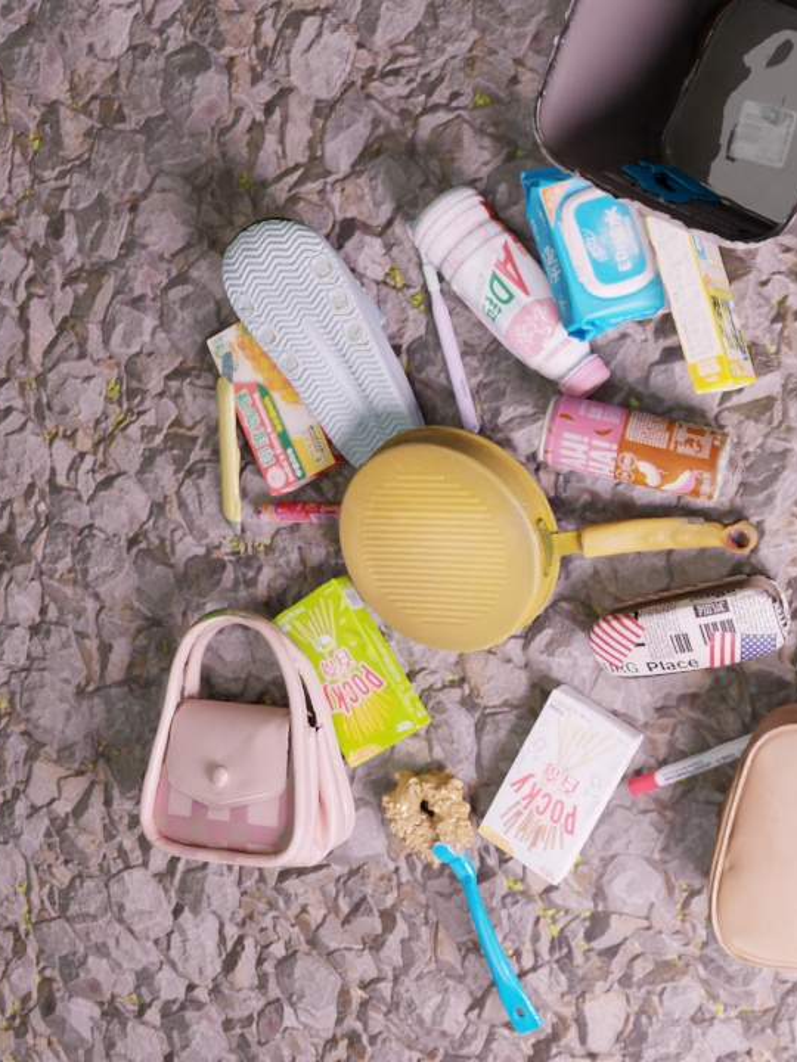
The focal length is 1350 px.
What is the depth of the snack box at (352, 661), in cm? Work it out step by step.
Edges: (307, 595), (392, 746)
Physical size across the line of sight ≈ 15.8 cm
Apparent size = √((392 − 307)² + (746 − 595)²) = 173 px
Depth = focal length × physical size / apparent size = 1350 × 15.8 / 173 = 123.3 cm
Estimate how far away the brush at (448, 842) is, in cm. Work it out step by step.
Edges: (431, 770), (518, 1033)
Physical size across the line of sight ≈ 24.6 cm
Apparent size = √((518 − 431)² + (1033 − 770)²) = 277 px
Depth = focal length × physical size / apparent size = 1350 × 24.6 / 277 = 119.9 cm
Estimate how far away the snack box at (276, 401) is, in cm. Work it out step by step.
Edges: (233, 324), (307, 484)
Physical size across the line of sight ≈ 15.9 cm
Apparent size = √((307 − 233)² + (484 − 324)²) = 176 px
Depth = focal length × physical size / apparent size = 1350 × 15.9 / 176 = 122.0 cm
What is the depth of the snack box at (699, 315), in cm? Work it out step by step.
Edges: (675, 225), (725, 391)
Physical size across the line of sight ≈ 13.3 cm
Apparent size = √((725 − 675)² + (391 − 225)²) = 173 px
Depth = focal length × physical size / apparent size = 1350 × 13.3 / 173 = 103.8 cm
